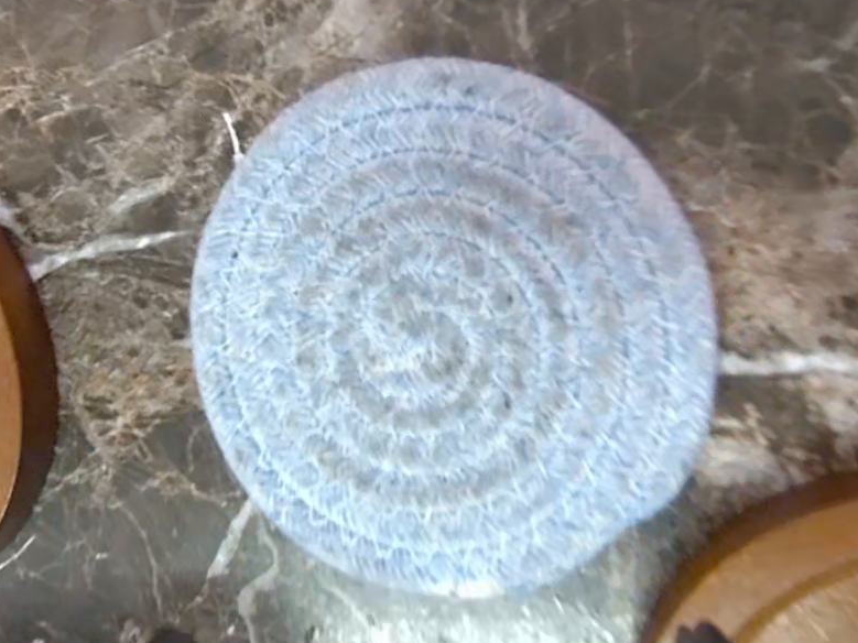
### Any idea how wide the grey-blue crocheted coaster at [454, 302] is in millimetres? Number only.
106

